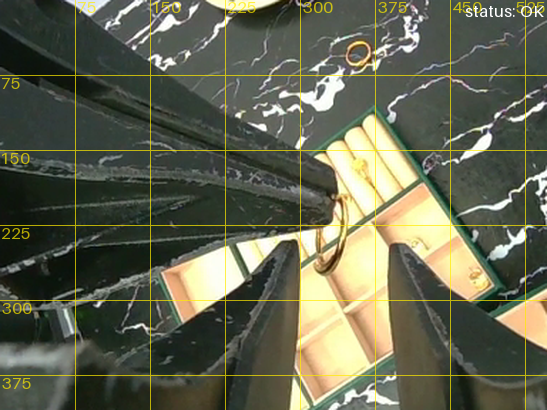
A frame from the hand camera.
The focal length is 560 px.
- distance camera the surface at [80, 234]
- 13.4 cm
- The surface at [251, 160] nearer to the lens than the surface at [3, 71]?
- nope
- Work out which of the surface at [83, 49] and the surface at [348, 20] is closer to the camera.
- the surface at [83, 49]
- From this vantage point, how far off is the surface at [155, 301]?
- 47.7 cm
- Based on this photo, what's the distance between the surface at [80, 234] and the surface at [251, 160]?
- 4.2 cm
